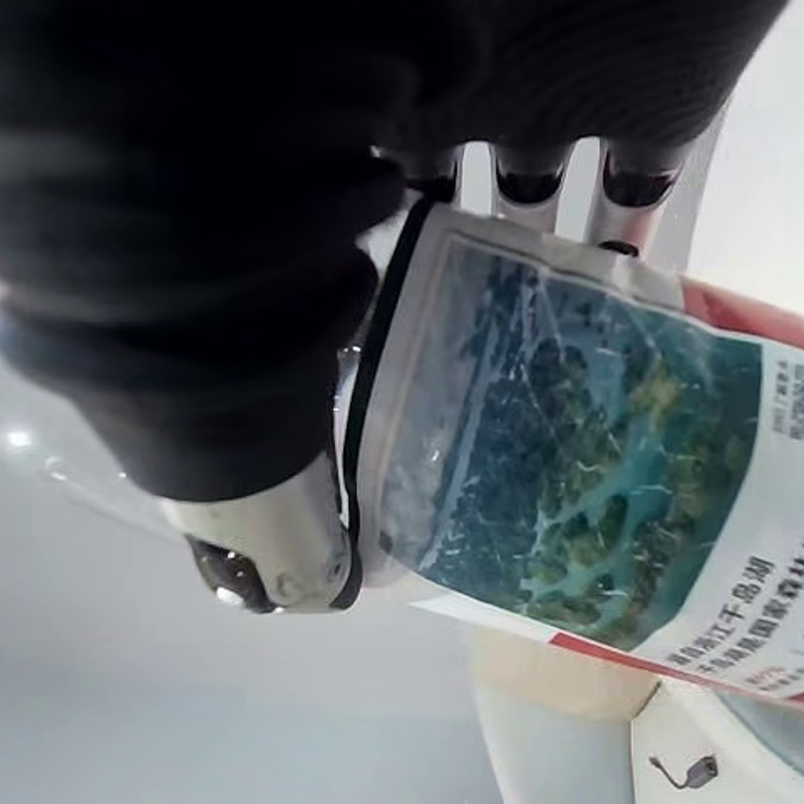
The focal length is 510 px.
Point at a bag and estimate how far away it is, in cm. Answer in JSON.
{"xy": [640, 468], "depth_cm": 8.5}
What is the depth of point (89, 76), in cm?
3.5
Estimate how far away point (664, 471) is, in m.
0.085
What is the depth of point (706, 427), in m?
0.084
